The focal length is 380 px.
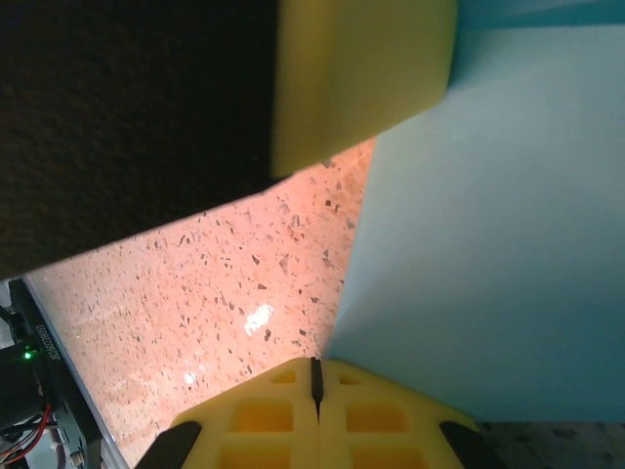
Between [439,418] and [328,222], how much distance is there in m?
0.043

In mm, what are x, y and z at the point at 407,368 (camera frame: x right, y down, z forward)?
(19, 27, 78)

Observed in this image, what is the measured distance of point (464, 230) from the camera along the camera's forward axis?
6.4 centimetres

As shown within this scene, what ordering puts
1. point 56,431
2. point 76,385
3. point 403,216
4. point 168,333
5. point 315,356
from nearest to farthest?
point 403,216 → point 315,356 → point 168,333 → point 76,385 → point 56,431

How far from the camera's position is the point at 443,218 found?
66mm

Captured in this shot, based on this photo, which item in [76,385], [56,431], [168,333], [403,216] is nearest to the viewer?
[403,216]

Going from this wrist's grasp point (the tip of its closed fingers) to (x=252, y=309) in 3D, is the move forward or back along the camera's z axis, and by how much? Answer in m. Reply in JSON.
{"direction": "forward", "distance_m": 0.018}

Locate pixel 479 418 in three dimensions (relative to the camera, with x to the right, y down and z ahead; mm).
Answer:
(30, 33, 69)

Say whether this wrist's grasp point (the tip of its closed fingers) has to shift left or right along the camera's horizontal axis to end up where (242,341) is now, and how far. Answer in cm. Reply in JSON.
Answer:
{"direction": "left", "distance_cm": 2.3}

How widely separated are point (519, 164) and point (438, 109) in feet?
0.051

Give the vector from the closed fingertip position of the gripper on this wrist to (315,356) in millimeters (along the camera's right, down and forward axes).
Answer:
(-1, -5, 3)

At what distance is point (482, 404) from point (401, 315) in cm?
2.1

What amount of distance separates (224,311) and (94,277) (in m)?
0.129

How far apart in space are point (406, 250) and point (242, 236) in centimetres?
5.1

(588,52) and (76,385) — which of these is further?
(76,385)

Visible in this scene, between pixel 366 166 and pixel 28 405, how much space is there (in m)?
0.357

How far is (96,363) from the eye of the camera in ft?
0.808

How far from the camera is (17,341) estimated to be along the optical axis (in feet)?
1.188

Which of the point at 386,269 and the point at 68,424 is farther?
the point at 68,424

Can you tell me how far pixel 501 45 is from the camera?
0.055 m

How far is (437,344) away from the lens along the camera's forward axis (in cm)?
7.2

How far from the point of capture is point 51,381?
308 mm

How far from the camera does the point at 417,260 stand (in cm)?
7.1

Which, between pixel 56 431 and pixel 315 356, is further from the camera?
pixel 56 431

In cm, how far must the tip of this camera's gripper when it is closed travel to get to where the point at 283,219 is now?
4.0

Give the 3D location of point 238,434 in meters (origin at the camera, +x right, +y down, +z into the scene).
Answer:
(-0.012, 0.030, 0.059)

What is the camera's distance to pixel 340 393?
0.071 metres
